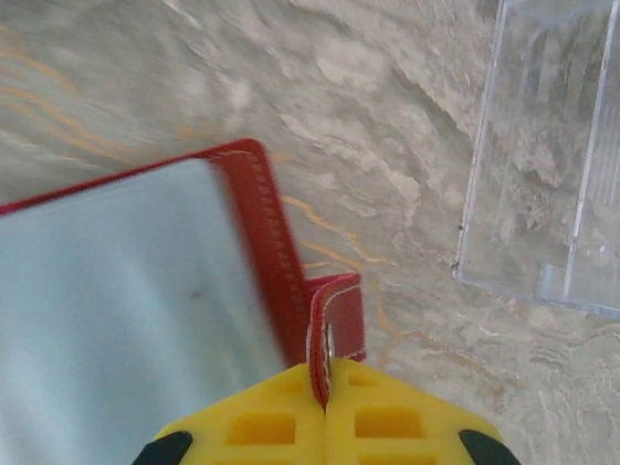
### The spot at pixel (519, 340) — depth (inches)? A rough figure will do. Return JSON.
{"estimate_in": 6}

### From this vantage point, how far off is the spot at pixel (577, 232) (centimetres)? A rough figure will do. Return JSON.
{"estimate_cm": 17}

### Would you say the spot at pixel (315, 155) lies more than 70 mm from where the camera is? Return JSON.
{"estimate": true}

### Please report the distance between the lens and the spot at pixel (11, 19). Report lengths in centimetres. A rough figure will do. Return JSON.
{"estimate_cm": 11}

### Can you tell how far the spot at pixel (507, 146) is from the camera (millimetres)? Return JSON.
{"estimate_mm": 154}

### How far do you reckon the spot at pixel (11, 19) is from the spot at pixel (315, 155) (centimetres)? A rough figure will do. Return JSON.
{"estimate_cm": 9}

